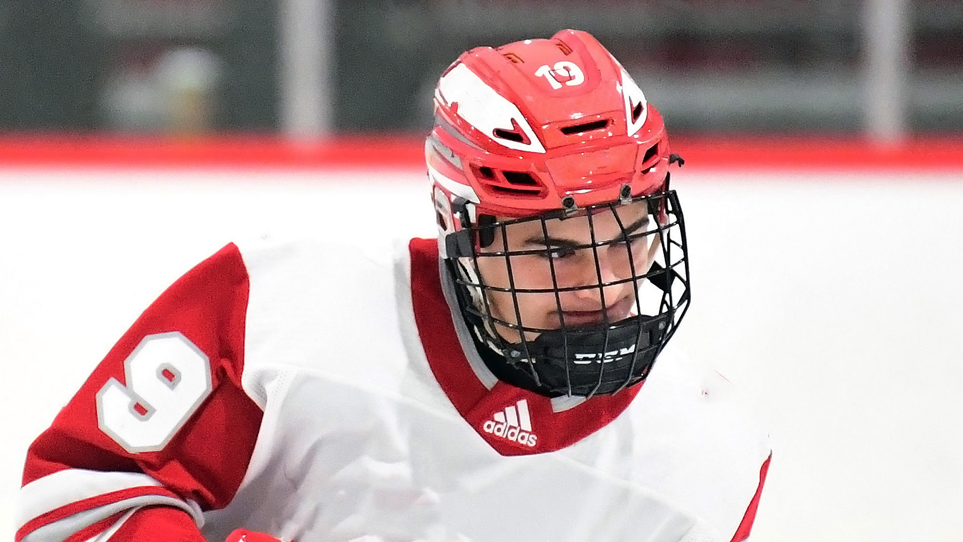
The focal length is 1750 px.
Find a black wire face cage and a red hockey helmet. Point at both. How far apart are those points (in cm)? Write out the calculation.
Black wire face cage: pixel (576, 290), depth ≈ 146.5 cm
Red hockey helmet: pixel (544, 174), depth ≈ 143.9 cm
Offset in the image plane ≈ 10.0 cm
Depth offset = 146.5 - 143.9 = 2.6 cm
Straight-line distance = √(offset in the image plane² + depth offset²) = √(10.0² + 2.6²) = 10.3 cm
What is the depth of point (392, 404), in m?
1.52
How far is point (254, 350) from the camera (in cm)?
148.7
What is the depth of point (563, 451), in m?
1.55
